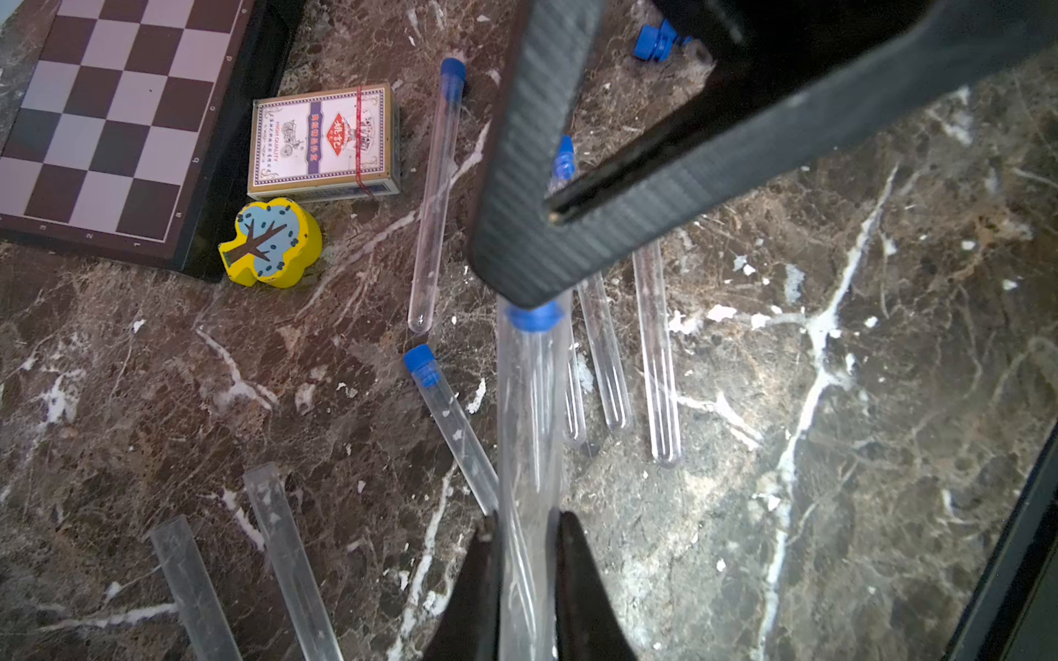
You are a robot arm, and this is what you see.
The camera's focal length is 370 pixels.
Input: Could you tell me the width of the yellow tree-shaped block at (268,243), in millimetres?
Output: Looks like 51 mm.
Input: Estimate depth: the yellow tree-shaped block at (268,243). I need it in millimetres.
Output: Roughly 220 mm.
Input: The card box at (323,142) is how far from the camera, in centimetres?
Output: Approximately 22.3 cm.
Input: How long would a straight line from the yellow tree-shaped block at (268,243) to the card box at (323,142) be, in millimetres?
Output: It's about 65 mm.
